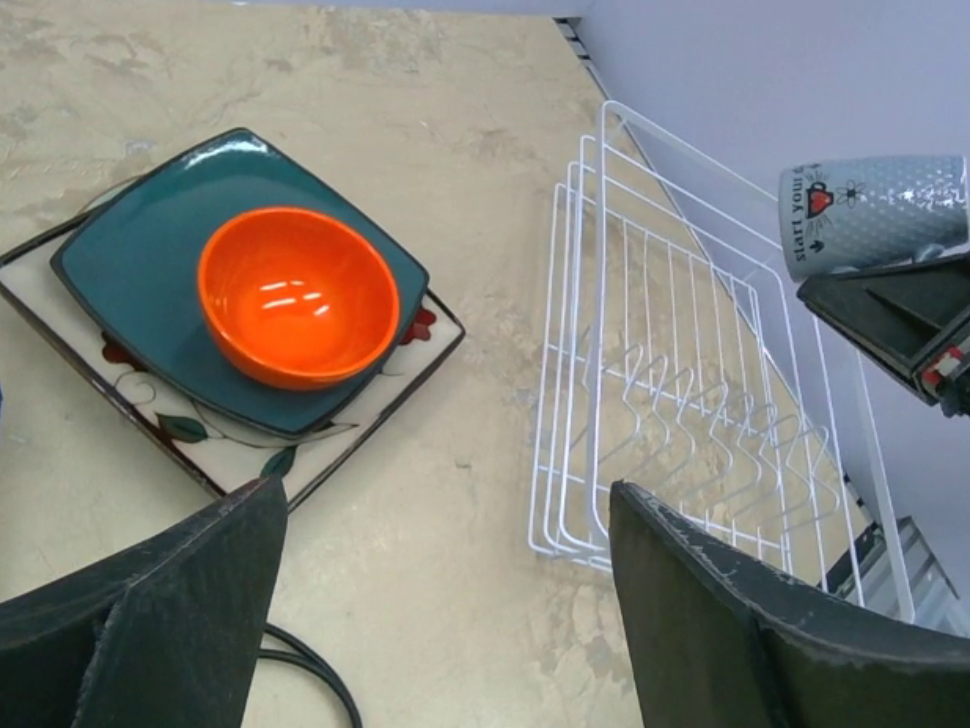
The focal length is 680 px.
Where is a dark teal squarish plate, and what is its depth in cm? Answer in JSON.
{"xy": [124, 266], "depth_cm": 38.7}
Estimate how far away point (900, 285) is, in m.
0.354
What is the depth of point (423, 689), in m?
0.425
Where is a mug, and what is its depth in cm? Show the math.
Location: (874, 213)
Edge pixels: (868, 158), (879, 265)
Size in pixels = sqrt((879 - 868)^2 + (265 - 158)^2) = 108 px
Actual size: about 5.9 cm
Distance = focal length * actual size / size in pixels = 680 * 5.9 / 108 = 37.1 cm
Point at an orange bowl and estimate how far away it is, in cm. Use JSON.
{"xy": [296, 283], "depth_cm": 40.7}
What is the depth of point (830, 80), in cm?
69.3
